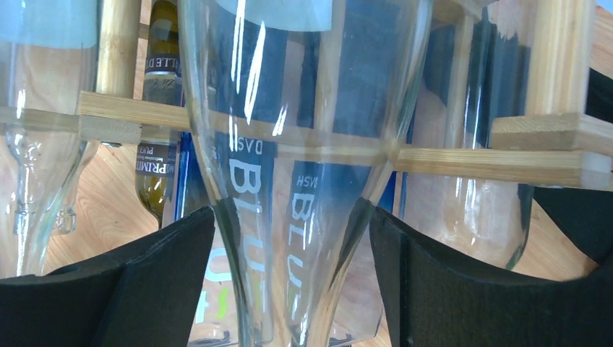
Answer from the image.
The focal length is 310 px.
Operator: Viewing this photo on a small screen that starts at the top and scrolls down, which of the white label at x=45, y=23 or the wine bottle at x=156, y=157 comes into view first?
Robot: the white label
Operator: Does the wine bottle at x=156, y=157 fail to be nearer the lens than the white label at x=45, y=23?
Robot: yes
